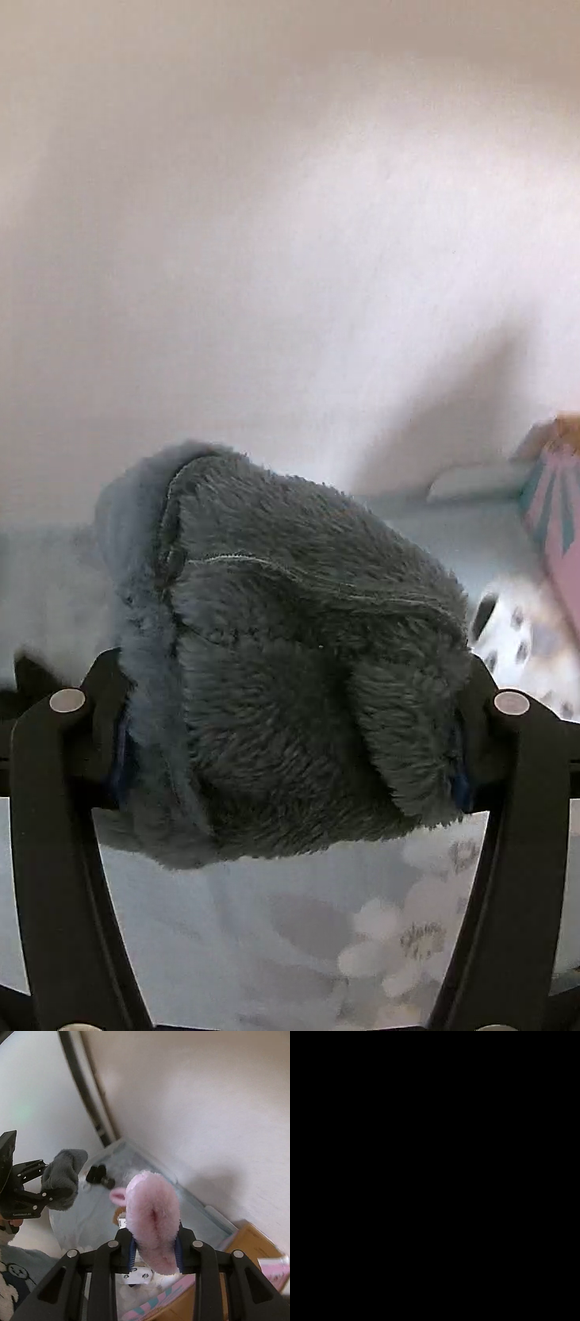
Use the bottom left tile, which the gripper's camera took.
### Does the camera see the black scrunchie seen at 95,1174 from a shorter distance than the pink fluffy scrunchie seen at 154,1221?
no

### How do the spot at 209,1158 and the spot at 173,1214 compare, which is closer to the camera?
the spot at 173,1214

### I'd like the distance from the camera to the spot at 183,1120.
0.208 m

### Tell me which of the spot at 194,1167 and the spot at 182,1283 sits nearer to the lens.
the spot at 182,1283

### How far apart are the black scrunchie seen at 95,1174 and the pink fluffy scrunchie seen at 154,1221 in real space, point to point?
0.344 m

